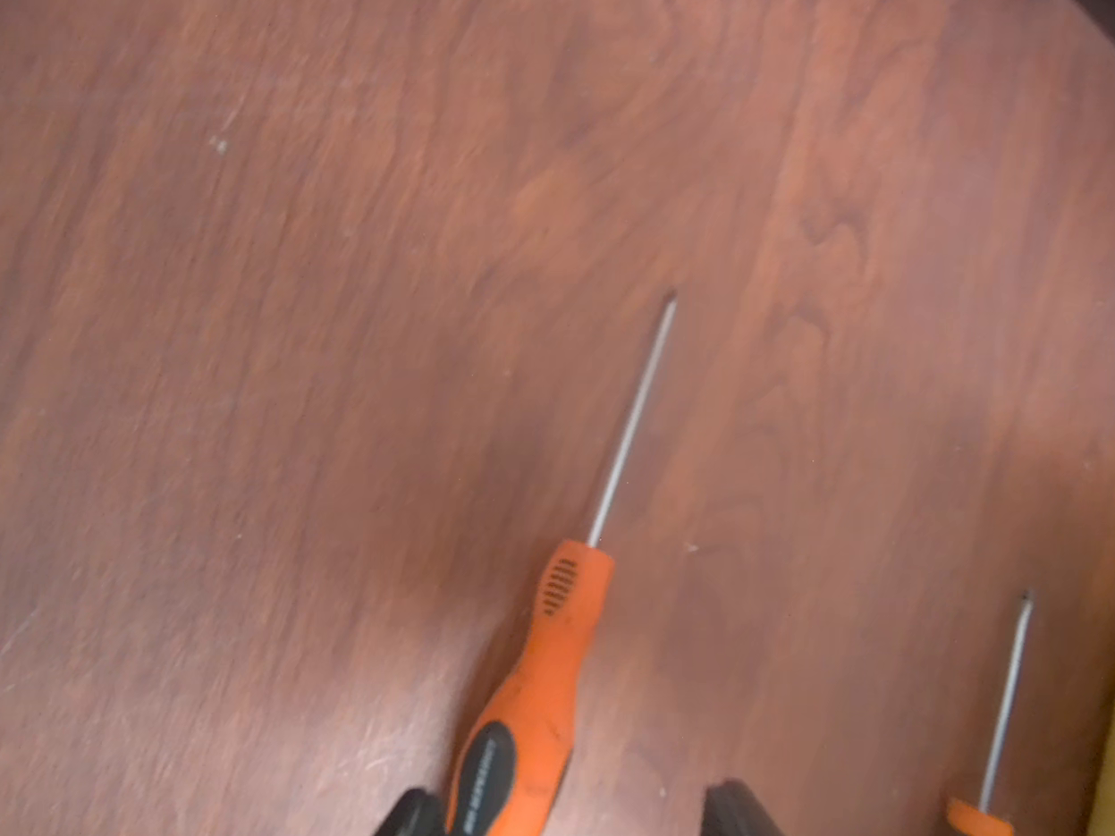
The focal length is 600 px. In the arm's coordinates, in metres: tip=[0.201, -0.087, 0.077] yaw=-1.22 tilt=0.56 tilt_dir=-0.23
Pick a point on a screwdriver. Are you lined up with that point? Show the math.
Screwdriver: pixel (505, 785)
Spot straight below the gripper: (508, 684)
Error right in the picture ≈ -0.002 m
Error up in the picture ≈ -0.018 m
Picture right, in the arm's axes = (cos(yaw), sin(yaw)) = (cos(-1.22), sin(-1.22)) = (0.344, -0.939)
Picture up, in the arm's axes = (-sin(yaw), cos(yaw)) = (0.939, 0.344)
Move = error right × picture right + error up × picture up = -0.002 × (0.344, -0.939) + (-0.018) × (0.939, 0.344) = (-0.018, -0.004) m
New position = tip + move = (0.201, -0.087) + (-0.018, -0.004) = (0.183, -0.091) m
Distance to move = √((-0.018)² + (-0.004)²) = 0.018 m
Lined up (within 0.02 m)? 0.018 < 0.02, so yes
